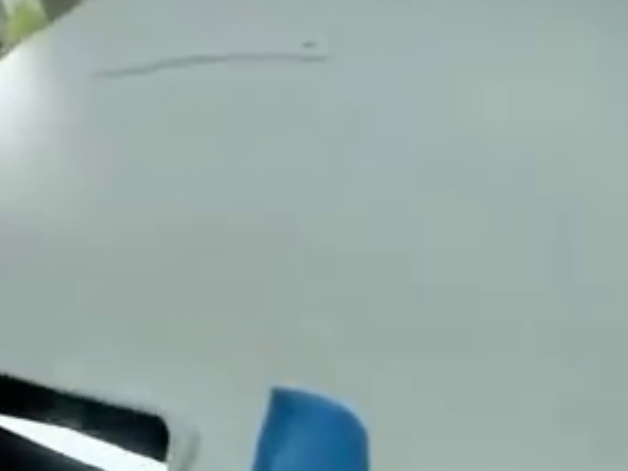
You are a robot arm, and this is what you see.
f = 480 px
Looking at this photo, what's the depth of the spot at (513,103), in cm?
35.6
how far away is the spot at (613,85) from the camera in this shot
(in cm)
38.7
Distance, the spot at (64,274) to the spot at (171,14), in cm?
54.6
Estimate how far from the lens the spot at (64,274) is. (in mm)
274
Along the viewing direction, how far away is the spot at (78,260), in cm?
28.1
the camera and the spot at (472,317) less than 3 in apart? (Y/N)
N
